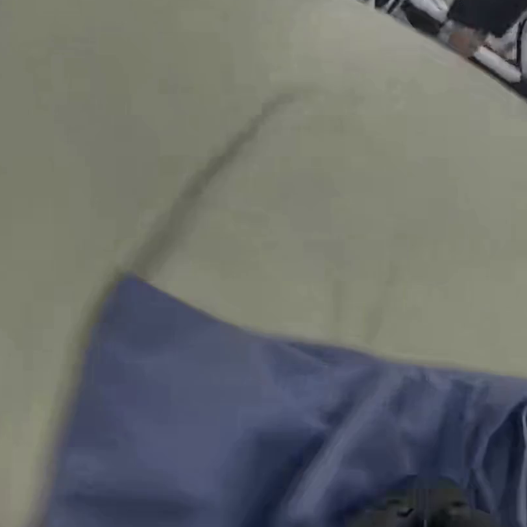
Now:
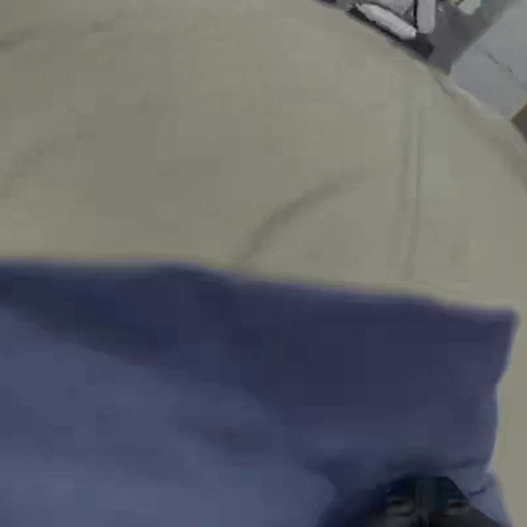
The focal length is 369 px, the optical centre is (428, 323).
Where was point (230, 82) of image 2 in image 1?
[496, 186]
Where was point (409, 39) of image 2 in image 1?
[515, 82]
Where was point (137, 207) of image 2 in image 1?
[514, 304]
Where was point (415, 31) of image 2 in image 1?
[519, 74]
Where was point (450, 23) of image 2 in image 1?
out of view
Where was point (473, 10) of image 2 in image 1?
out of view
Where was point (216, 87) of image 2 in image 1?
[493, 191]
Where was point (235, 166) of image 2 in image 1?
out of view
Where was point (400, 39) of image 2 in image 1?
[508, 82]
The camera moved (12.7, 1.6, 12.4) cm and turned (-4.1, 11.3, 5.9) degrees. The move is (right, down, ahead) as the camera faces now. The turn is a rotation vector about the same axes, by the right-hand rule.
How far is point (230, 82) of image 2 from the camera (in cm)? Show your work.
Match in image 1: (496, 186)
Lens distortion: too large to triangulate
Estimated depth ≈ 20.4 cm
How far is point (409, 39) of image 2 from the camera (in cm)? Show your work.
Match in image 1: (515, 82)
Lens distortion: too large to triangulate
Estimated depth ≈ 215.6 cm
